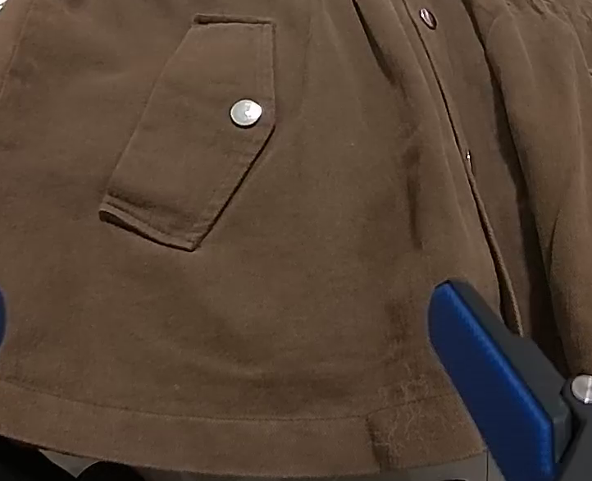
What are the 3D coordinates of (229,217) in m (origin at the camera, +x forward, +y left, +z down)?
(0.220, 0.029, -0.010)

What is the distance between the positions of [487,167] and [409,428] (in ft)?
0.46

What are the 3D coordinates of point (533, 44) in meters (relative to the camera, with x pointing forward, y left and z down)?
(0.283, -0.157, -0.116)

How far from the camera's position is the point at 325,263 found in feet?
0.71

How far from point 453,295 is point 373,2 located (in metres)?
0.23

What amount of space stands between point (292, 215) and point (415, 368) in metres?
0.09

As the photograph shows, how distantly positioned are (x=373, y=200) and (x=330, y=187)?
0.02 m

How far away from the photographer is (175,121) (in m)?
0.24

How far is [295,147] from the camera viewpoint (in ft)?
0.78

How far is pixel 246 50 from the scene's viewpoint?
0.838 ft

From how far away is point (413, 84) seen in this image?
0.25 metres

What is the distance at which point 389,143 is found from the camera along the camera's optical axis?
0.797 feet

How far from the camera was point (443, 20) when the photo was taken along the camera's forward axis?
0.29 m

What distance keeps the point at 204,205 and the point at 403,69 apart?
0.424 ft

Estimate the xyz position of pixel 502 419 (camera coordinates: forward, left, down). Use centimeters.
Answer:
(8.7, -4.0, 3.5)

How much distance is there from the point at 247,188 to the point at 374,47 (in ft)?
0.37

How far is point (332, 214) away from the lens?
0.745 ft

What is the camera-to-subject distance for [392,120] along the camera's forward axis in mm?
248
